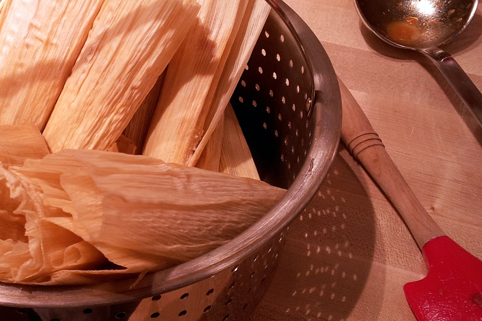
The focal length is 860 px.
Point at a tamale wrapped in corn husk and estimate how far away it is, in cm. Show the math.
Position in the image: (146, 204)
Endpoints: (12, 170), (258, 219)
Span in pixels = √((258 - 12)² + (219 - 170)²) = 251 px
Real span ≈ 11.4 cm
Depth = focal length × real span / span in pixels = 860 × 11.4 / 251 = 39.1 cm
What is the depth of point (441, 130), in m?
0.582
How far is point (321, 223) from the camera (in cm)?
52.6
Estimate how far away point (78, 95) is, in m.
0.476
